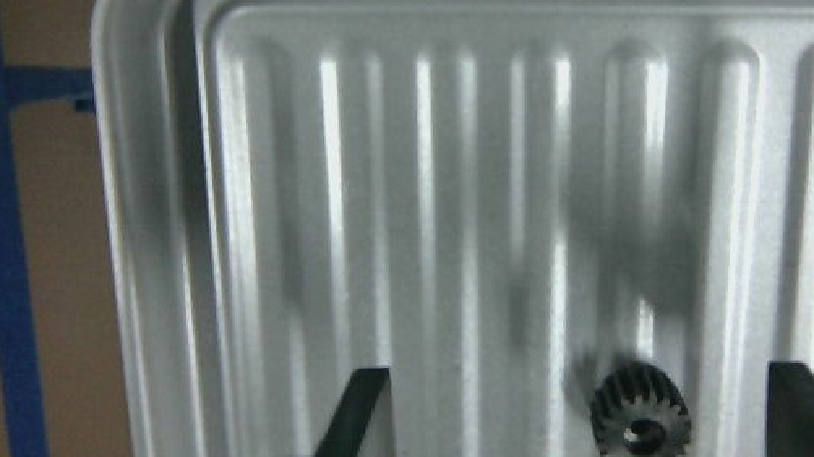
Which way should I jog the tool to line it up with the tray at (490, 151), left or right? My answer: left.
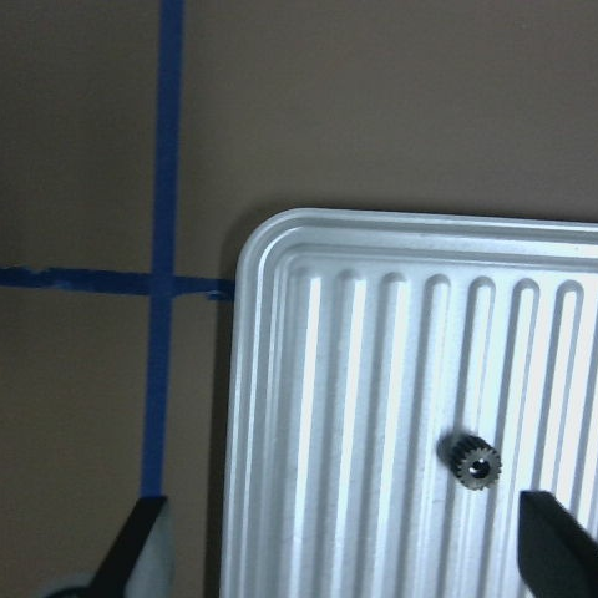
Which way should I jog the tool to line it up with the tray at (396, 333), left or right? My answer: right.
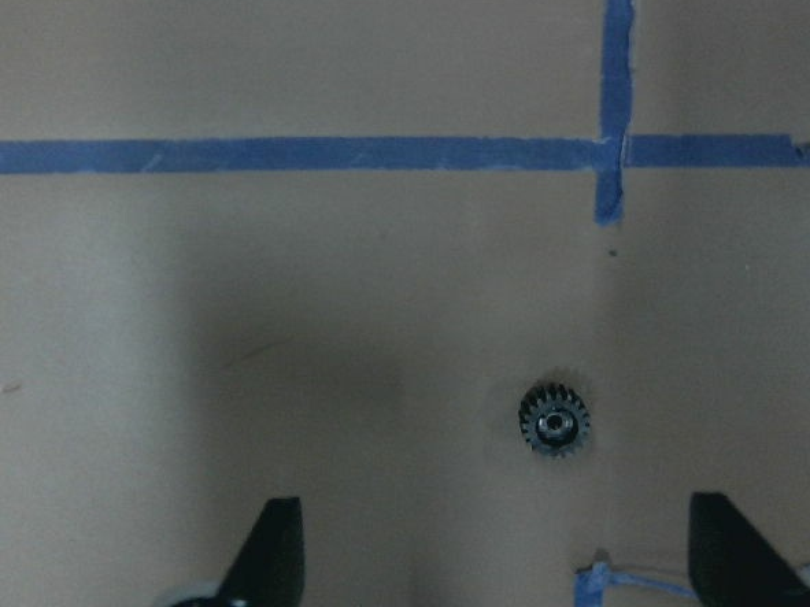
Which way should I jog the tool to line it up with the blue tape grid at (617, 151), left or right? My answer: right.
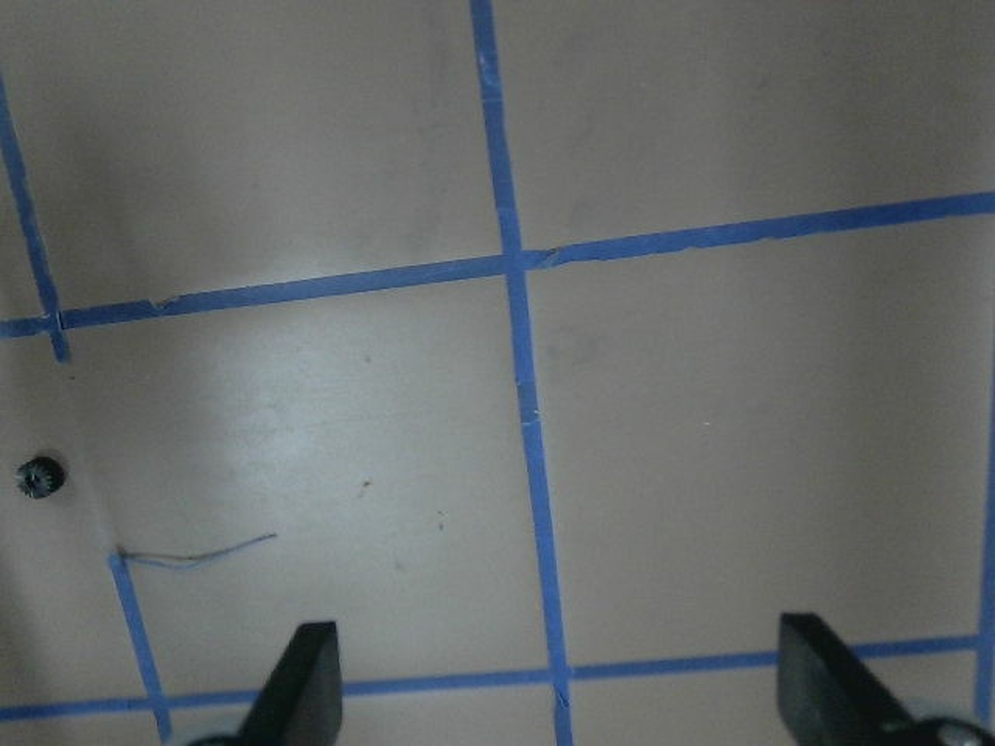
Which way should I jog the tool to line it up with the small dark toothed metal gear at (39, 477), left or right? My answer: left.
